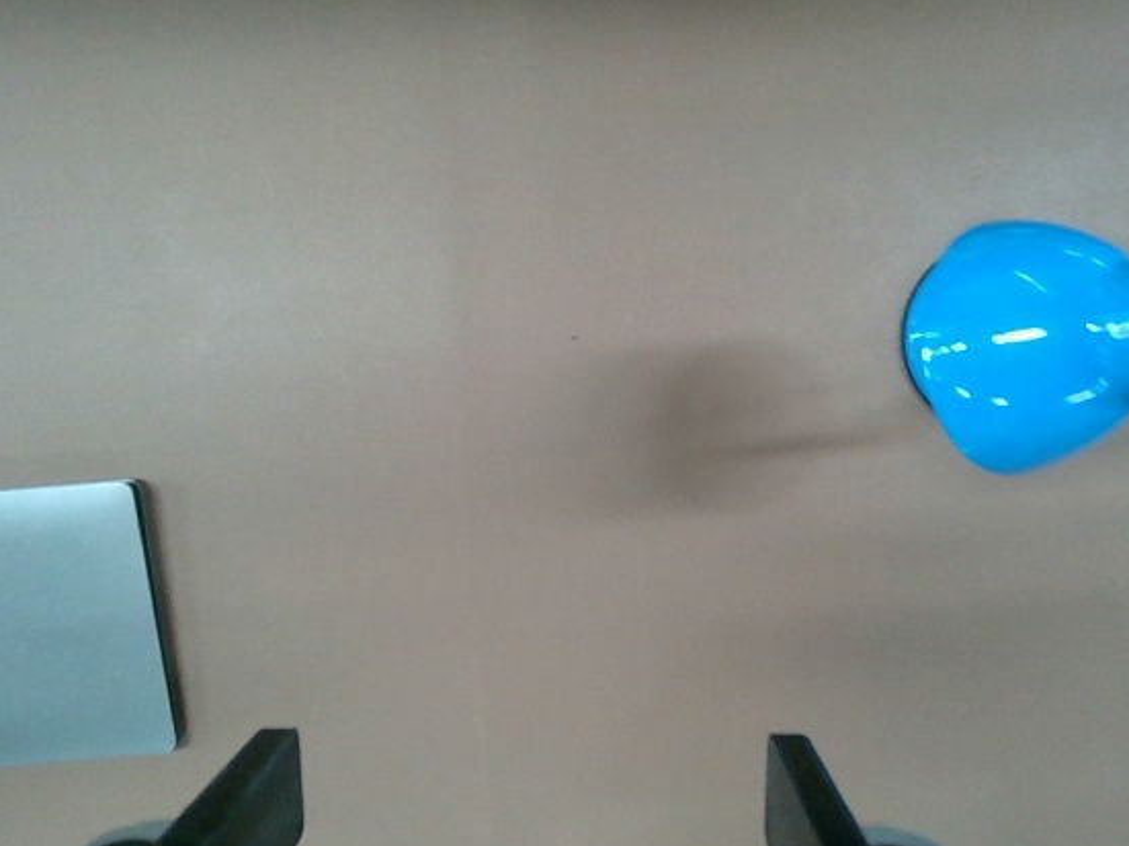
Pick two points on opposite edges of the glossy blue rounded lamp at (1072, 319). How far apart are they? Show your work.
Real size ≈ 9.6 cm
Edges: (1072, 230), (1072, 451)
Size in the image = 451 - 230 = 221 px
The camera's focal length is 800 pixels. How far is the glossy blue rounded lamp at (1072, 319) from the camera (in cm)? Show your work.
Depth = focal length × real size / size in the image = 800 × 9.6 / 221 = 34.8 cm
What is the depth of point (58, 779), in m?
0.61
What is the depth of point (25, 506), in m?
0.58
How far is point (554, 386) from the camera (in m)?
0.58
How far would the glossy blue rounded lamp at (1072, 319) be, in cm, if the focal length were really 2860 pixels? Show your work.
Depth = focal length × real size / size in the image = 2860 × 9.6 / 221 = 124.2 cm
